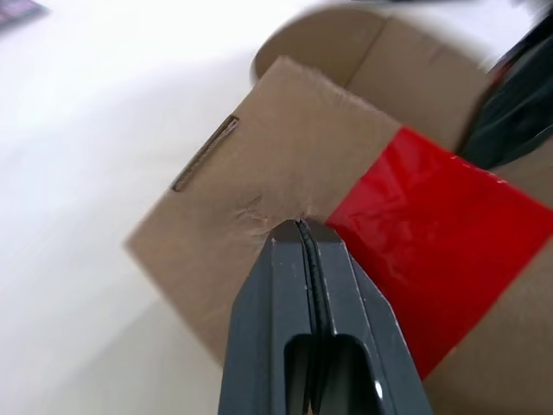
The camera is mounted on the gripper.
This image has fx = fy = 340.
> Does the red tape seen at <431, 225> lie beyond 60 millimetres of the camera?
yes
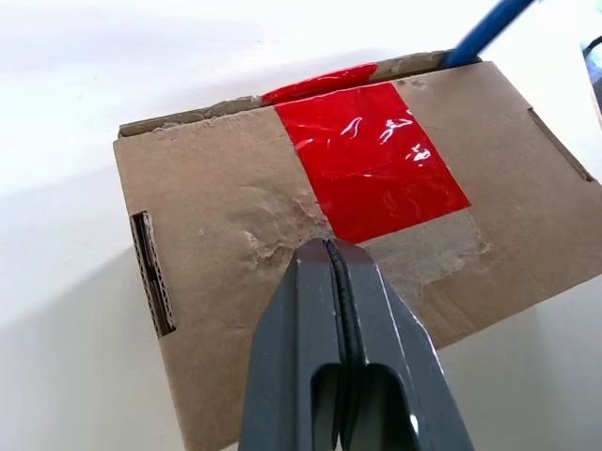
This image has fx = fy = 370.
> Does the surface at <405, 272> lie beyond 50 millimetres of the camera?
yes
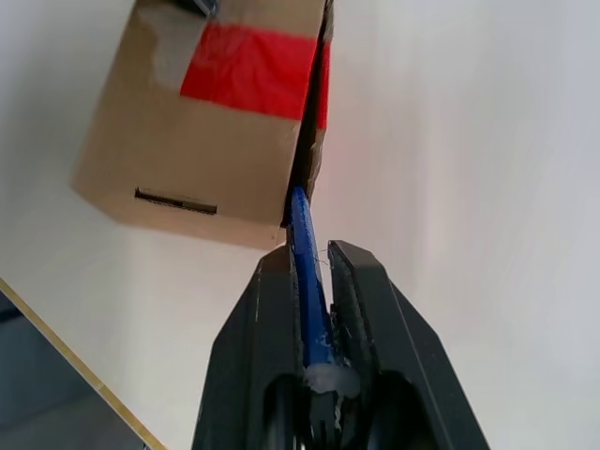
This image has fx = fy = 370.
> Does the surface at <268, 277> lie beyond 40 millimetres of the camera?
yes
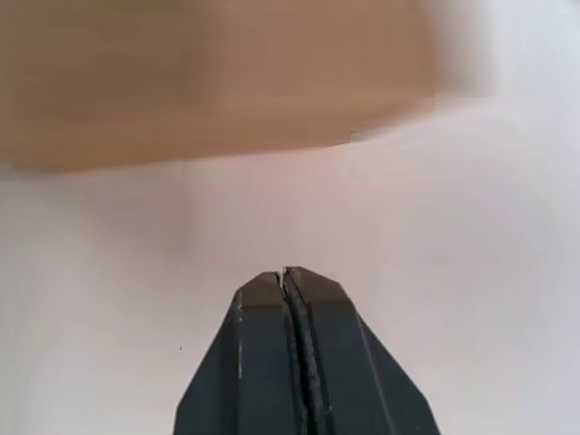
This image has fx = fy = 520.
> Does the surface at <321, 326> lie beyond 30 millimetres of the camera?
yes
